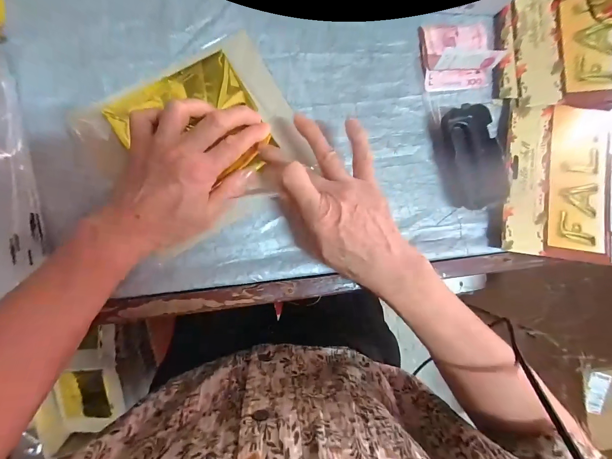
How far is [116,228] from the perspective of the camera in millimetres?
233

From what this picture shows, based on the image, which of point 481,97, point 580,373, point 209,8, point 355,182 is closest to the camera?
point 355,182

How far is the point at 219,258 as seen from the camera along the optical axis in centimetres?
29.2

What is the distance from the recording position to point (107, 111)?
0.274 meters

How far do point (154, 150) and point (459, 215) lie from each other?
0.325 m

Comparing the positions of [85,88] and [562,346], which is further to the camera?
[562,346]

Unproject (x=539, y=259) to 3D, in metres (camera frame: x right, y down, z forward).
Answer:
(0.272, 0.035, 0.330)

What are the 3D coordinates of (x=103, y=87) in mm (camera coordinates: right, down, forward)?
(-201, -141, 280)

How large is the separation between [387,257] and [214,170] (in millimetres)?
171

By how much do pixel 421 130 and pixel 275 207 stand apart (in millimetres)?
188

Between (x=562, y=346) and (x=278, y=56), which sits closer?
(x=278, y=56)

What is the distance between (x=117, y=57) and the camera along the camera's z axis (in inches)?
11.13

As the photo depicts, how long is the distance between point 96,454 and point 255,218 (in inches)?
9.02

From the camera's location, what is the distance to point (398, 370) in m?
0.363

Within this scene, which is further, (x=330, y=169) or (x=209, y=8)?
(x=209, y=8)

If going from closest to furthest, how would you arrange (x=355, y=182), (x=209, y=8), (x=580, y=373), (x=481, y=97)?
(x=355, y=182), (x=209, y=8), (x=481, y=97), (x=580, y=373)

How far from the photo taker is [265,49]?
0.980ft

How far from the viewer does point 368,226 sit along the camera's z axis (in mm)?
242

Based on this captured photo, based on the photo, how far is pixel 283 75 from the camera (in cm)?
30.4

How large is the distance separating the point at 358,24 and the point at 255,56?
120 mm

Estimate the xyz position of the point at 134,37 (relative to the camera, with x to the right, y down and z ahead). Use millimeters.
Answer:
(-173, -194, 286)

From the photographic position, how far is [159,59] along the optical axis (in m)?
0.288

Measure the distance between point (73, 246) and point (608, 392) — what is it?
1.413 metres
